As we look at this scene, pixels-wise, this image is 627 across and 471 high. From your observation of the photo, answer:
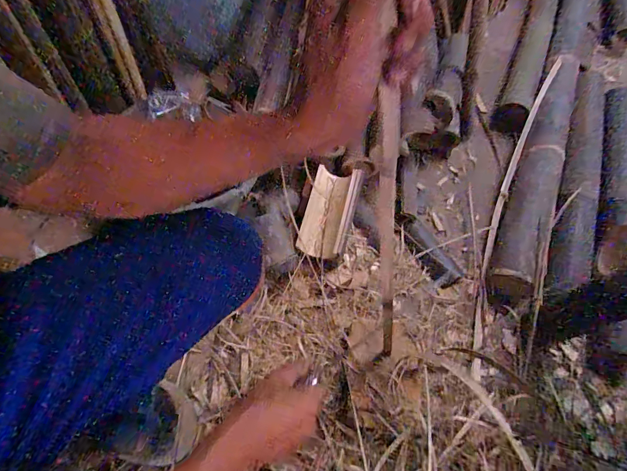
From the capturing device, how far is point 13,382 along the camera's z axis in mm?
306

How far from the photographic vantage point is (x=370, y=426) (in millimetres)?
542

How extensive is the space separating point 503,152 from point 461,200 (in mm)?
156

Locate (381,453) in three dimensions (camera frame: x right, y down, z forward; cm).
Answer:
(9.4, 30.1, 51.6)

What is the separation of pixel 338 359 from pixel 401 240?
26.7 centimetres

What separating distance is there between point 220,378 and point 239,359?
41 millimetres

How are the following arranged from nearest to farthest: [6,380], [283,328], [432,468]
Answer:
[6,380]
[432,468]
[283,328]

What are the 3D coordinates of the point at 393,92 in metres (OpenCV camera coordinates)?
(0.133, -0.238, 0.615)

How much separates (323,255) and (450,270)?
9.72 inches

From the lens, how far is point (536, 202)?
82.3cm

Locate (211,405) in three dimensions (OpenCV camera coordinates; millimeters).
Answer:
(-159, 264, 578)

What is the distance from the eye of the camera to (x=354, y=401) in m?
0.567

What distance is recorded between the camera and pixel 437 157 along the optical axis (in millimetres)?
786

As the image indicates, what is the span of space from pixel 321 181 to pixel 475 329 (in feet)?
1.280

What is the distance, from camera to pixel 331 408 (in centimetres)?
57.1

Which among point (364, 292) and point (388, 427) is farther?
point (364, 292)

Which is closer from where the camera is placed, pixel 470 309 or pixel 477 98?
pixel 470 309

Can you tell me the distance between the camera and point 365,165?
0.711 meters

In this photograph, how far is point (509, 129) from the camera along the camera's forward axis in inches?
31.89

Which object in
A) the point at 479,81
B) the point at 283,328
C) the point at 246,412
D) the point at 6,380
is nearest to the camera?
the point at 6,380

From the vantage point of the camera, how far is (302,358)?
0.613 m

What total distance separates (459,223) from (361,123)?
291 mm

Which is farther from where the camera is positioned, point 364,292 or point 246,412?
point 364,292
